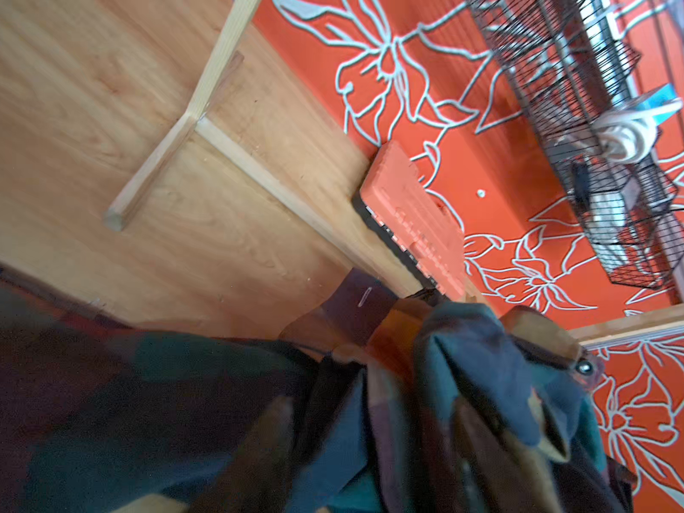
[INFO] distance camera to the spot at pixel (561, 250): 0.624 m.
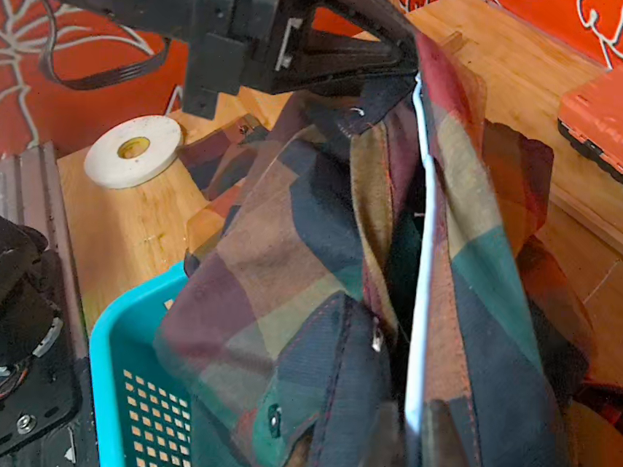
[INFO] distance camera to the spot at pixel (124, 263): 0.599 m.
